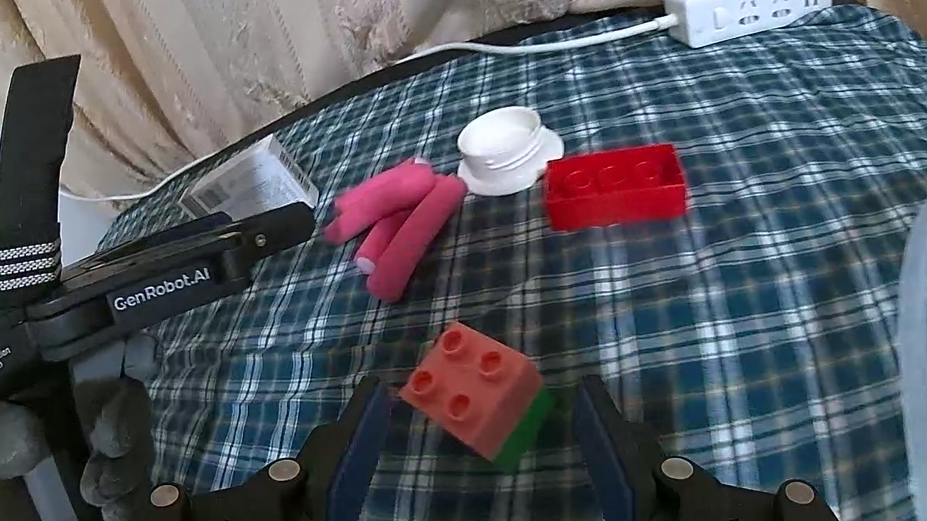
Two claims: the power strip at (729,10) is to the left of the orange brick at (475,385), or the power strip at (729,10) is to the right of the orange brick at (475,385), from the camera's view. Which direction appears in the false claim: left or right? Left.
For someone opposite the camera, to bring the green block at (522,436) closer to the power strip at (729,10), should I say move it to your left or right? Left.
